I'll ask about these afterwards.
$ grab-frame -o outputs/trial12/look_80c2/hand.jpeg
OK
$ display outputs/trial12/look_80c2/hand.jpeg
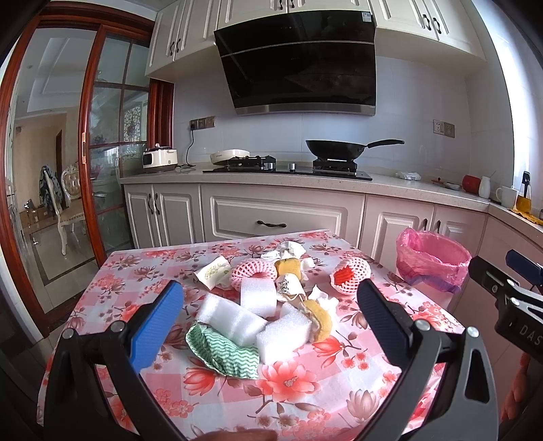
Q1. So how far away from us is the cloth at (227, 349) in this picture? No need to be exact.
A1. Somewhere near 25 cm.

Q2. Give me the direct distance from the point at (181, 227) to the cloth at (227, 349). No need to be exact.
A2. About 98 cm, straight-line.

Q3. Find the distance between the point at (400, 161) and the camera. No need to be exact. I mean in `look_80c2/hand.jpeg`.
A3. It's roughly 109 cm from the lens.

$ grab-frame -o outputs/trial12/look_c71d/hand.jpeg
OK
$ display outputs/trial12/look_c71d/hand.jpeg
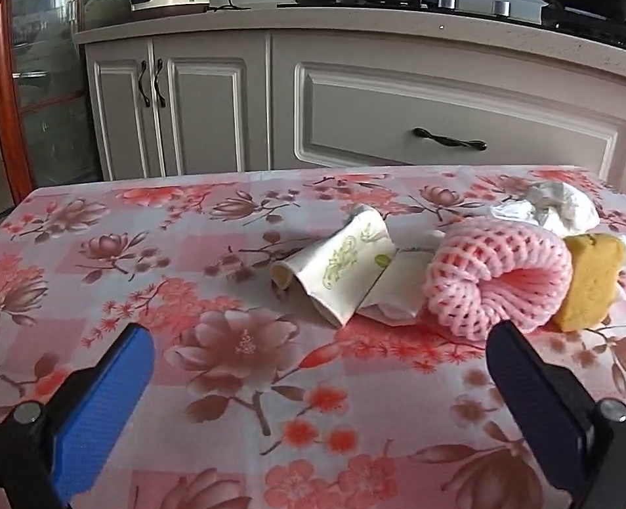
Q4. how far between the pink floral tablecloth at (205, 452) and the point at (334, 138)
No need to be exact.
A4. Approximately 67 cm.

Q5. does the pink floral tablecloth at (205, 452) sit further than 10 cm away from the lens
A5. Yep

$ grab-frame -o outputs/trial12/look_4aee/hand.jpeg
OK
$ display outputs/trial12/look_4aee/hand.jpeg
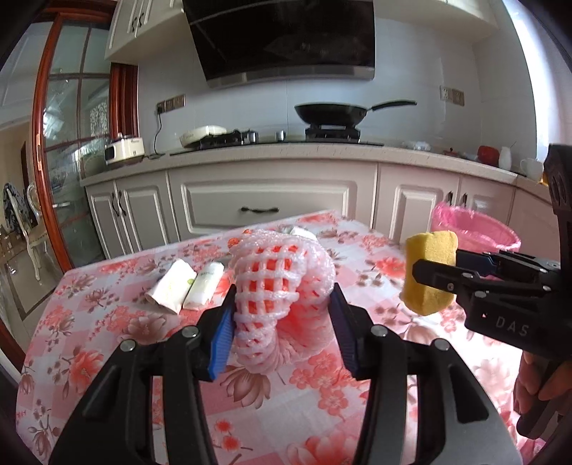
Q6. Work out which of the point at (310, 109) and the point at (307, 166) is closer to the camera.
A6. The point at (307, 166) is the nearer one.

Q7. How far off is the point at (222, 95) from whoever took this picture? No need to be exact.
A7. It's about 109 cm away.

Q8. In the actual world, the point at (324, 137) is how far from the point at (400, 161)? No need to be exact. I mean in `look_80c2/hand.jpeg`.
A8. ~51 cm

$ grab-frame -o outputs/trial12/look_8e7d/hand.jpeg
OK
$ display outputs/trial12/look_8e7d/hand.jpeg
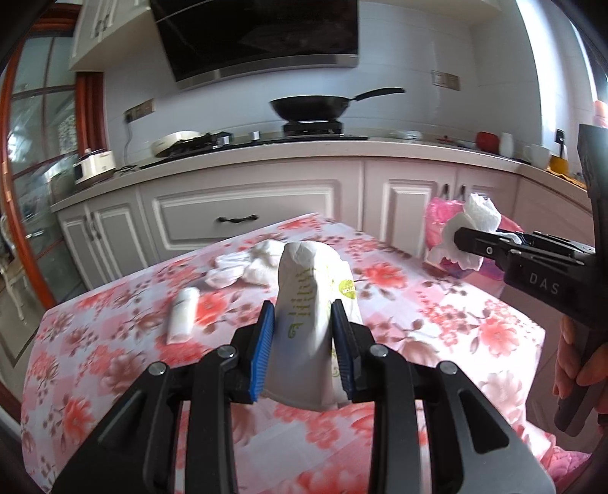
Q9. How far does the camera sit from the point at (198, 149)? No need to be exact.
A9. It's roughly 77 cm from the lens.

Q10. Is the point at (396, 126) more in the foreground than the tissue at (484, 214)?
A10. Nope

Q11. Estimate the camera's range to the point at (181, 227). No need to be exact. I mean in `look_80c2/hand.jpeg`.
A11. Roughly 111 cm from the viewpoint.

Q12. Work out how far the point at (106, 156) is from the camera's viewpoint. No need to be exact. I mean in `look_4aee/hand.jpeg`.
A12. 97 cm, roughly.

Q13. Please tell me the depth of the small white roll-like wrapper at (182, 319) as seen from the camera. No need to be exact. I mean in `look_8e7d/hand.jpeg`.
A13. 28 cm from the camera.

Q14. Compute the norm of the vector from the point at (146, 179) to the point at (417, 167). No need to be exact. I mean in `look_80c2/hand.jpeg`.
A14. It's about 168 cm.

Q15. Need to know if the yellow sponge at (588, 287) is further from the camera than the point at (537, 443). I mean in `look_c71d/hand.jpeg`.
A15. Yep

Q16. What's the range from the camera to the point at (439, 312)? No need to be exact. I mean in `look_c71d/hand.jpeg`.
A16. Roughly 23 cm from the viewpoint.

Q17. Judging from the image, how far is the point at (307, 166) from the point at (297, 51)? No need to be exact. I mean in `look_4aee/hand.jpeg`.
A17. 71 cm

